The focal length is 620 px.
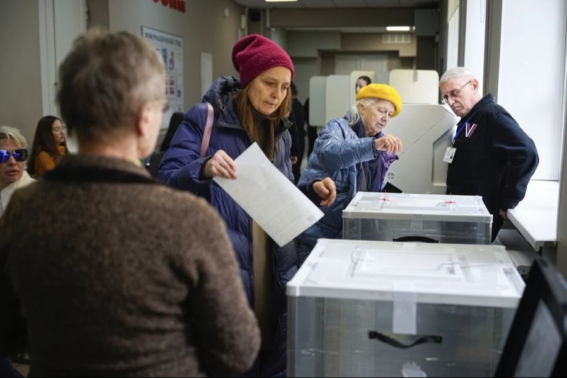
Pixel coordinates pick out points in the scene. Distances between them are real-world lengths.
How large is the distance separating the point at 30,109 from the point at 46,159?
37.3 inches

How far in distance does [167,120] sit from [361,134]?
4.98 metres

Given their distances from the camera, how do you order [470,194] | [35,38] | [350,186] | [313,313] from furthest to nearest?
1. [35,38]
2. [470,194]
3. [350,186]
4. [313,313]

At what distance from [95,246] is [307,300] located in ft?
1.69

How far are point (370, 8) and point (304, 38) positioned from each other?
3.82m

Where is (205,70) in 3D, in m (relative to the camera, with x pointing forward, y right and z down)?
(8.85, -1.12, -1.68)

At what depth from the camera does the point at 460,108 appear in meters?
3.22

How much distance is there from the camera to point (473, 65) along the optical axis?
213 inches

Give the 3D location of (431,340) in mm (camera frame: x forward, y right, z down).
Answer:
(1246, 296, 304)

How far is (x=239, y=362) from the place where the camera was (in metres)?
1.00

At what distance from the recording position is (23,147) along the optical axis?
109 inches

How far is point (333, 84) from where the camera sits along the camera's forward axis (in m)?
7.13

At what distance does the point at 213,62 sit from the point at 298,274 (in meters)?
8.32

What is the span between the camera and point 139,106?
94 centimetres

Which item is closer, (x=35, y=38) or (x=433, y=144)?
(x=433, y=144)

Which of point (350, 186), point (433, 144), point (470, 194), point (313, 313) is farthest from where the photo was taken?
point (433, 144)

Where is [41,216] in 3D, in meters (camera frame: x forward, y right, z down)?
(0.94, -0.37, 0.04)

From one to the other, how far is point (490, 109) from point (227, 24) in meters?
7.72

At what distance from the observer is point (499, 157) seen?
2996 mm

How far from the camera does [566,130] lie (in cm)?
212

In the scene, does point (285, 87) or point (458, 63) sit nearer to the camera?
point (285, 87)

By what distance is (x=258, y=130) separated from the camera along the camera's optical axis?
1.97 metres

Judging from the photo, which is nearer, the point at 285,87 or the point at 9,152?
the point at 285,87
